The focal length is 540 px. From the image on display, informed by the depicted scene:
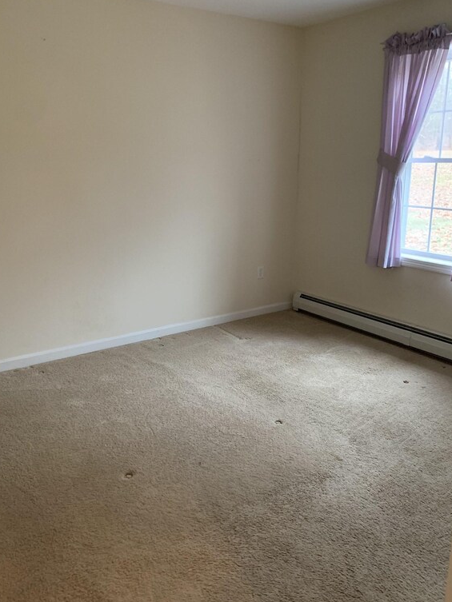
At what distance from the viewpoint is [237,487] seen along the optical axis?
245 centimetres

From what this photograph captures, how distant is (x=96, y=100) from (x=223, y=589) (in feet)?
10.2

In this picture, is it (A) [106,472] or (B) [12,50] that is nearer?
(A) [106,472]

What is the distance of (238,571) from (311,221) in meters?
3.47

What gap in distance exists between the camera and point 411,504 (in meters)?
2.36

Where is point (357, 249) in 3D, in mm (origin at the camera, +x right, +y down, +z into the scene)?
(1098, -436, 4529)

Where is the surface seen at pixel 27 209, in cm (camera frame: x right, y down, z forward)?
(-132, -61, 356)

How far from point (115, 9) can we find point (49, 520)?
321cm

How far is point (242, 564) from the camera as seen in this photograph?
2001mm

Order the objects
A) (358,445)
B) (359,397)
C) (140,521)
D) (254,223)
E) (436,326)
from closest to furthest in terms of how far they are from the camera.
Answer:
(140,521) < (358,445) < (359,397) < (436,326) < (254,223)

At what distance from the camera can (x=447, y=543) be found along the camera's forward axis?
213 cm

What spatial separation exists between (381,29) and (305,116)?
978mm

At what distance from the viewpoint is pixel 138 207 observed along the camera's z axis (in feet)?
13.3

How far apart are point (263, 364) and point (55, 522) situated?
1.95 meters

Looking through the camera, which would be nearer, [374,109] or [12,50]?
[12,50]

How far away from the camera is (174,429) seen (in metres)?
2.93

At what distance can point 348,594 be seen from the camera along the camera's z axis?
189cm

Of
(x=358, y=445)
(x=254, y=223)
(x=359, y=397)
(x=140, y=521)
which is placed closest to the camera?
(x=140, y=521)

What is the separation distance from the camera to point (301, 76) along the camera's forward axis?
474cm

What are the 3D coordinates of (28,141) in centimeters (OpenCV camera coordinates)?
(-128, -103, 348)

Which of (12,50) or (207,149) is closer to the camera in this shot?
(12,50)

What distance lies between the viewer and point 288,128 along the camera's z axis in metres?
4.79

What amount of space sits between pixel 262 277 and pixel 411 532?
2999 mm
